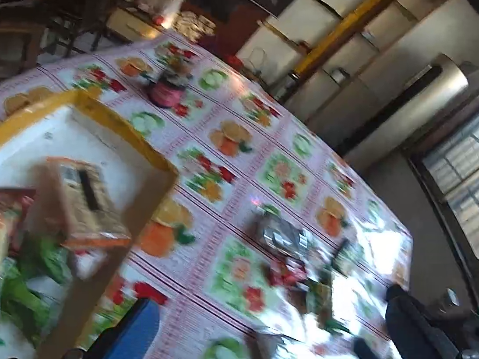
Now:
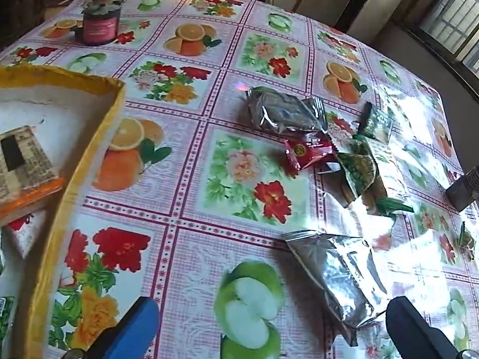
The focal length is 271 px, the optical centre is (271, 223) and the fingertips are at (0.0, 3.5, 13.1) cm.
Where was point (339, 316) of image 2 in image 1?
out of view
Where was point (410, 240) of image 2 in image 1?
[341, 353]
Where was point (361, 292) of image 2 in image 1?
out of view
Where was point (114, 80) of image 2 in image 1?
[171, 164]
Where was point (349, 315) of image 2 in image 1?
out of view
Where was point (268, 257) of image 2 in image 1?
[240, 338]
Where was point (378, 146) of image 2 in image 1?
[339, 278]
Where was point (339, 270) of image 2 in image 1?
out of view
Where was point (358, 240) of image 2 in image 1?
[303, 344]
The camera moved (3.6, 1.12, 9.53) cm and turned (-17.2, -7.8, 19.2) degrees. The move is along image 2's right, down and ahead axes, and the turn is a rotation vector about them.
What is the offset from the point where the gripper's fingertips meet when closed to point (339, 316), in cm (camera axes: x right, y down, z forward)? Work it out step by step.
Match in image 1: out of view, so can't triangulate
Depth by eye ≈ 17.6 cm
Right of the camera ≈ 4.7 cm
Down from the camera ≈ 6.4 cm
Offset = (right, down, depth) − fingertips = (4.7, 6.4, 17.6) − (0.0, 3.5, 13.1) = (4.7, 2.9, 4.5) cm
Would the fingertips close on that exact spot? no
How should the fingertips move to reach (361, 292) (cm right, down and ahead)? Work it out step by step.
Match in image 1: out of view, so can't triangulate
Depth by eye ≈ 18.6 cm
Right of the camera ≈ 6.6 cm
Down from the camera ≈ 5.1 cm
Offset = (right, down, depth) − fingertips = (6.6, 5.1, 18.6) − (0.0, 3.5, 13.1) = (6.6, 1.6, 5.5) cm
Would the fingertips close on that exact spot? no
